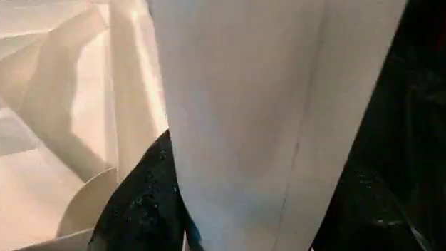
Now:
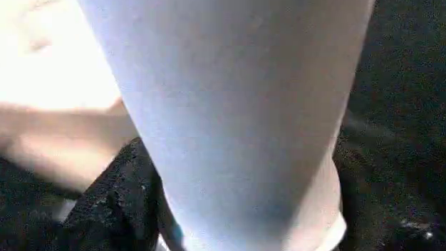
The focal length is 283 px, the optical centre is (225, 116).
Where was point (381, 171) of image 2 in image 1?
on the gripper
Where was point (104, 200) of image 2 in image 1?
on the gripper
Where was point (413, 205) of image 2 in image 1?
on the gripper
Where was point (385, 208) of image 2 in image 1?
on the gripper
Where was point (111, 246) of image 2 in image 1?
on the gripper
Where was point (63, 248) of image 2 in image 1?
on the gripper
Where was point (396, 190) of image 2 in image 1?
on the gripper
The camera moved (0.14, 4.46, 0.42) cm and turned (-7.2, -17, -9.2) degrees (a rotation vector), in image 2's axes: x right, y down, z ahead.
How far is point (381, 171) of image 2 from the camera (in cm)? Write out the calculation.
In image 1: it moves with the camera, so can't triangulate
Depth by eye ≈ 7.4 cm
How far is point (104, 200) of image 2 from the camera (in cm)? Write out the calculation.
In image 1: it moves with the camera, so can't triangulate
Depth by eye ≈ 6.8 cm
